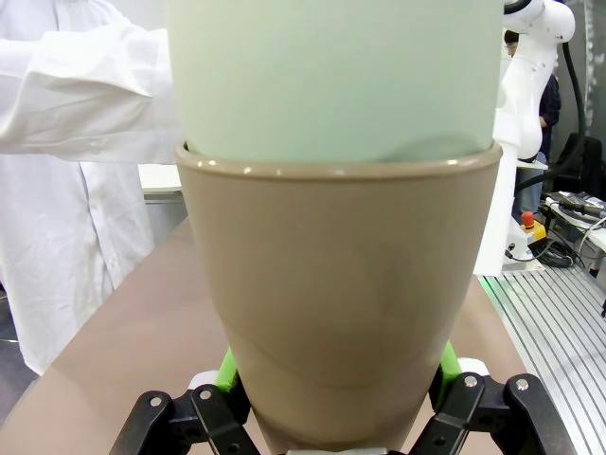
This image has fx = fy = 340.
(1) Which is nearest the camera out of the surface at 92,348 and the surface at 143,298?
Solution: surface at 92,348
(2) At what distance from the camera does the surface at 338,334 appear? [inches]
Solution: 2.8
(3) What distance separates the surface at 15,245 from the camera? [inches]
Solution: 17.4
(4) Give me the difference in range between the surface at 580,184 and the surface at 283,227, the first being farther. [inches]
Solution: 78.4
